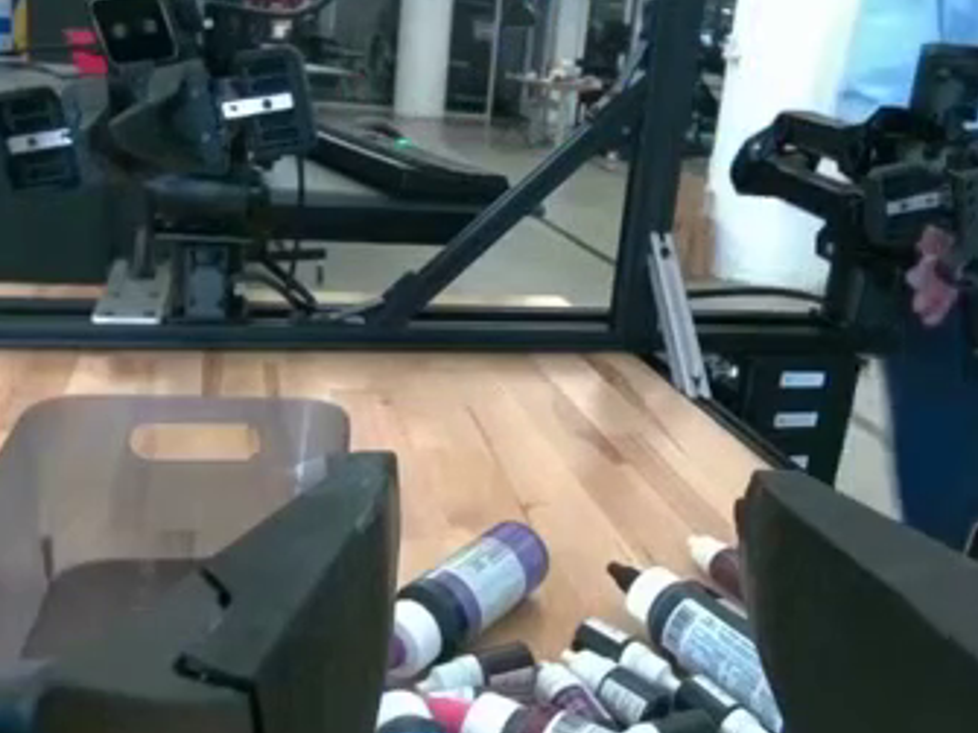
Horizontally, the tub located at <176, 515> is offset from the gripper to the left.
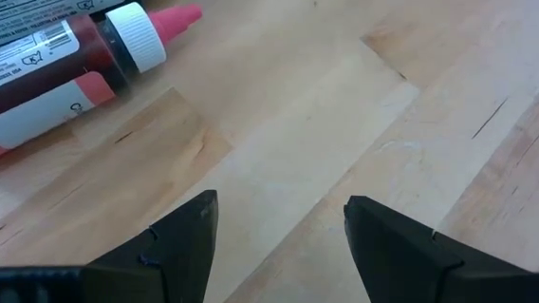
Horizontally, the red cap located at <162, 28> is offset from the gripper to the left.
